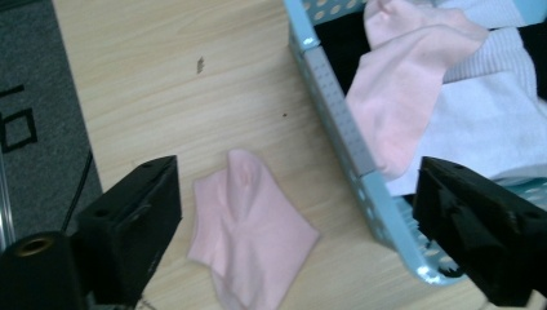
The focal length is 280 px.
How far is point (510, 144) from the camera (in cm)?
20.9
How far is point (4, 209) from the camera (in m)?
0.845
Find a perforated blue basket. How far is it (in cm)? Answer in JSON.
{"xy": [386, 209], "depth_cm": 14.7}
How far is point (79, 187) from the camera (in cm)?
85.9
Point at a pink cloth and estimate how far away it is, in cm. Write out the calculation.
Pixel: (256, 238)
Endpoints: (200, 180), (286, 289)
Size in the image = √((286 − 200)² + (289 − 180)²) = 139 px
Physical size ≈ 11.1 cm
Depth = focal length × physical size ÷ size in the image = 280 × 11.1 ÷ 139 = 22.4 cm
